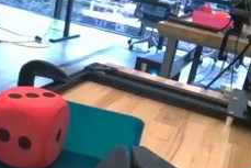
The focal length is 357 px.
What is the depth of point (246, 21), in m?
1.89
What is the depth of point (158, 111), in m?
0.69
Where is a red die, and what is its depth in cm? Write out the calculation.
Pixel: (28, 126)
Opposite edges: (15, 167), (37, 87)
Size in the image = sqrt((37 - 15)^2 + (167 - 87)^2) = 83 px
Real size: about 10.0 cm
Distance from the camera = focal length * real size / size in the image = 357 * 10.0 / 83 = 43.0 cm
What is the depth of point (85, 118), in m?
0.47
